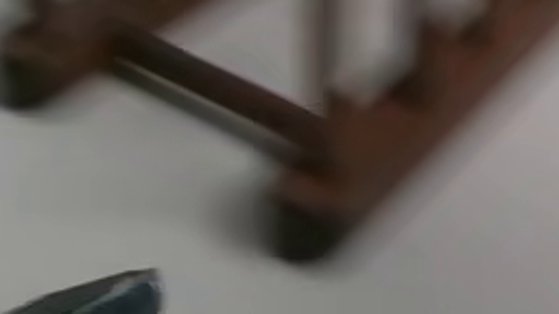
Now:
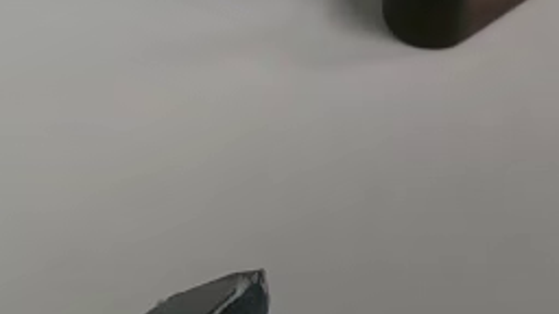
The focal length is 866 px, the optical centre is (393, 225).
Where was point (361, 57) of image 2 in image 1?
[242, 286]
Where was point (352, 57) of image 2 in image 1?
[233, 287]
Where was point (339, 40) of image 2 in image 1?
[218, 268]
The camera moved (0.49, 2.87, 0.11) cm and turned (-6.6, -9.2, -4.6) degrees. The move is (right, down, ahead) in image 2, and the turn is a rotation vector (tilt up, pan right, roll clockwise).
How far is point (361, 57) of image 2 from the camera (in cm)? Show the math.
Match in image 1: (242, 286)
Lens distortion: small
Corrected for the turn = (242, 286) rotated by (6.6, 9.2, 4.6) degrees = (382, 179)
Disparity in y = 179 - 57 = 122 px
Pixels from centre = 179 - 225 = -46 px
Depth = (focal length · move down - pixels from centre · move ahead) / disparity = (866 · 2.87 - (-46) · 0.11) / 122 = (2485.42 - (-5.06)) / 122 = 2490.48 / 122 = 20.4 cm
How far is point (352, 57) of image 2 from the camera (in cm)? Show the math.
Match in image 1: (233, 287)
Lens distortion: small
Corrected for the turn = (233, 287) rotated by (6.6, 9.2, 4.6) degrees = (374, 180)
Disparity in y = 180 - 57 = 123 px
Pixels from centre = 180 - 225 = -45 px
Depth = (focal length · move down - pixels from centre · move ahead) / disparity = (866 · 2.87 - (-45) · 0.11) / 123 = (2485.42 - (-4.95)) / 123 = 2490.37 / 123 = 20.2 cm
